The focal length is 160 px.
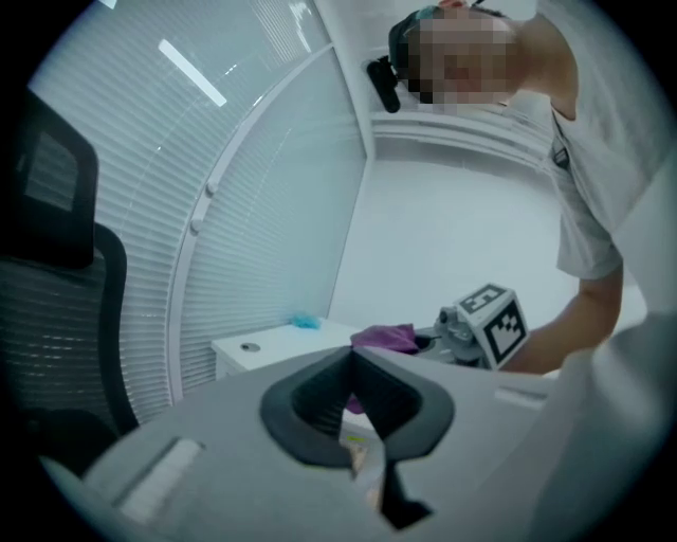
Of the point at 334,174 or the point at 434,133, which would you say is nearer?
the point at 334,174

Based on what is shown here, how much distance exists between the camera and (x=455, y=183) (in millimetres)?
1404

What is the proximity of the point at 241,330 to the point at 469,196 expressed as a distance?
7.039 ft

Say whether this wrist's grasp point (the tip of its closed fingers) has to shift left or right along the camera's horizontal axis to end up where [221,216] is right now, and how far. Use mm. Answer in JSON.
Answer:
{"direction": "left", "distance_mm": 389}

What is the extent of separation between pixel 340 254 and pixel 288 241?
2.185 ft

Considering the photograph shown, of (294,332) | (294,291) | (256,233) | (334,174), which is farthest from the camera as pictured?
(334,174)

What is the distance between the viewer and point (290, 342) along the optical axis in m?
0.607

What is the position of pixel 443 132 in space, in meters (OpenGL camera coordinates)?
(1.065, 1.431, -1.206)

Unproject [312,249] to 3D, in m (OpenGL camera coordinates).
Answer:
(-0.183, 0.115, -0.950)

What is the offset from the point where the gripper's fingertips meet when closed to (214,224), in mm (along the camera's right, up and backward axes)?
(-403, 186, -293)

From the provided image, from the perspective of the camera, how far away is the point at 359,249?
4.797ft

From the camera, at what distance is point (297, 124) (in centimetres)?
58.0

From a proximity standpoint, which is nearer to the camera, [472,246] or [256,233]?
[256,233]

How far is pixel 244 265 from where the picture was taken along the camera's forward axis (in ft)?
1.780

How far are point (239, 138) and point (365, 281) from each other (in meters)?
1.244

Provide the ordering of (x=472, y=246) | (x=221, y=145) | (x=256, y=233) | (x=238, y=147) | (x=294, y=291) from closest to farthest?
(x=221, y=145)
(x=238, y=147)
(x=256, y=233)
(x=294, y=291)
(x=472, y=246)

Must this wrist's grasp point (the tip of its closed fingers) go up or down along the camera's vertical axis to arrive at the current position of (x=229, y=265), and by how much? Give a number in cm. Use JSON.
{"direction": "up", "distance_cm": 6.4}

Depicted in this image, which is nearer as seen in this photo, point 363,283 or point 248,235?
point 248,235

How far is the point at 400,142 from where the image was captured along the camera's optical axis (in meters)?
1.745

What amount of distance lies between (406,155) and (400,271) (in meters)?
1.514

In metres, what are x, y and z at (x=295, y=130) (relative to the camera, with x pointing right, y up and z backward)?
(-0.217, 0.634, -0.584)

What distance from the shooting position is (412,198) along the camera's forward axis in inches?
58.35

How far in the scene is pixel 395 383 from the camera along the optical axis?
2.52 inches

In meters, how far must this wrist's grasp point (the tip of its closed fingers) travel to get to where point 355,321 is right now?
1.254

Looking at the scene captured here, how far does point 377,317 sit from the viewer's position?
1.269 meters

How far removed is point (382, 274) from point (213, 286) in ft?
3.912

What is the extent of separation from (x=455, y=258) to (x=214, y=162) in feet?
5.369
